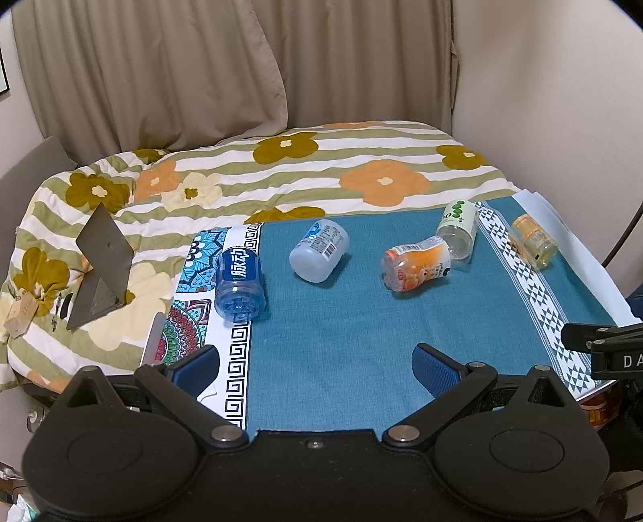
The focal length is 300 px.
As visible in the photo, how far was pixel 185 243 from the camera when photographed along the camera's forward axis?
0.816 m

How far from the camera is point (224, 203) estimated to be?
3.116 ft

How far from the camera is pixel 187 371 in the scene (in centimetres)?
10.6

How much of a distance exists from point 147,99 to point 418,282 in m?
1.533

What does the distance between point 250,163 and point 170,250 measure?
494 mm

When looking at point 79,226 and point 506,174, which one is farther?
point 506,174

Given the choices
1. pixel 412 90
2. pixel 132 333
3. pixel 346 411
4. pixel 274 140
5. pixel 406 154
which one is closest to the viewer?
pixel 346 411

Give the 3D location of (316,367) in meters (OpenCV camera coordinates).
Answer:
(0.000, 0.102, 0.340)

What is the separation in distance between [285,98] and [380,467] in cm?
138.6

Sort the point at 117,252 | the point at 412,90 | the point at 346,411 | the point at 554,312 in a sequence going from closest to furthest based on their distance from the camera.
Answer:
the point at 346,411
the point at 554,312
the point at 117,252
the point at 412,90

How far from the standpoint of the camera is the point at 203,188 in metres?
1.032

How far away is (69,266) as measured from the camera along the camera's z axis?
75.9 cm

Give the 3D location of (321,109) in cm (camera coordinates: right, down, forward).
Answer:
(2.9, -85.8, 134.4)

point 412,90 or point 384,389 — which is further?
point 412,90

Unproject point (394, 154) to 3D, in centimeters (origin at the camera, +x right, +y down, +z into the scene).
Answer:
(29.4, -46.8, 103.0)

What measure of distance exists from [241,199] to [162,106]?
0.854 meters

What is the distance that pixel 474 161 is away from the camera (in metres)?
0.949

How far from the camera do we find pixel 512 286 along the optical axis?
0.384 m

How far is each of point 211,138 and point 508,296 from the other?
4.864 feet

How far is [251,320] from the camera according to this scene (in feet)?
1.286

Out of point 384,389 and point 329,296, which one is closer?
point 384,389

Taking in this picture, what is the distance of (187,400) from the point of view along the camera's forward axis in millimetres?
73

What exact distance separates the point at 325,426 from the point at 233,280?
202mm
